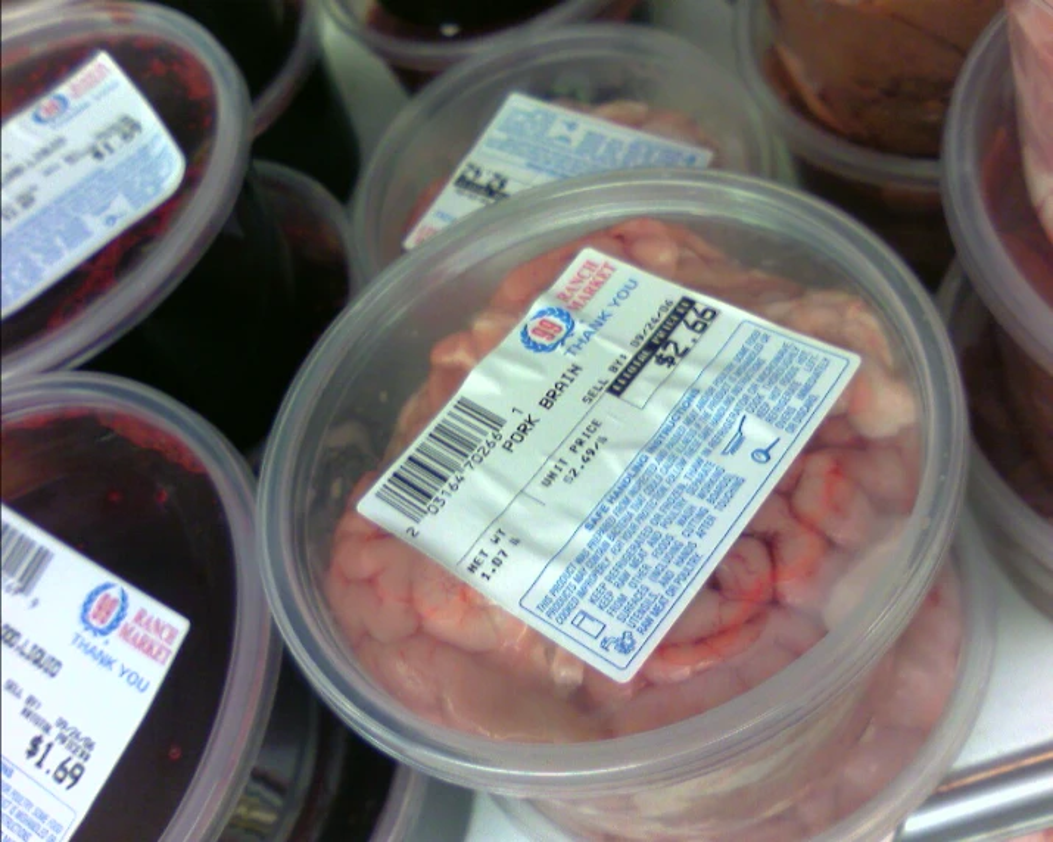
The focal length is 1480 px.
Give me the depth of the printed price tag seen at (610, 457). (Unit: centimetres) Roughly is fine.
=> 23 centimetres.
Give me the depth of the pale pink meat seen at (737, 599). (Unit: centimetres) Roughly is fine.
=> 22 centimetres.
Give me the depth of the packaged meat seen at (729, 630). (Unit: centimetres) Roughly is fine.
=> 22 centimetres.
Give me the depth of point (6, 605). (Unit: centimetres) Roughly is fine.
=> 28 centimetres.
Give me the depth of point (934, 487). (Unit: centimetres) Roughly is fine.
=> 23 centimetres.
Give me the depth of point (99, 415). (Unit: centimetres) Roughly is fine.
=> 29 centimetres.
